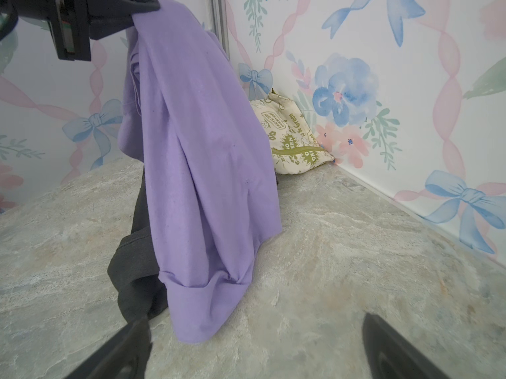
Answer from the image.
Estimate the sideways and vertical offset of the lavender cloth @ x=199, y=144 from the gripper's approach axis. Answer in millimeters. left 64 mm and up 23 mm
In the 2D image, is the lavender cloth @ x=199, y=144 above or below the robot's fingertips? above
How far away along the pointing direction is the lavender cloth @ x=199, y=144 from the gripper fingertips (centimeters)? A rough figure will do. 20 cm
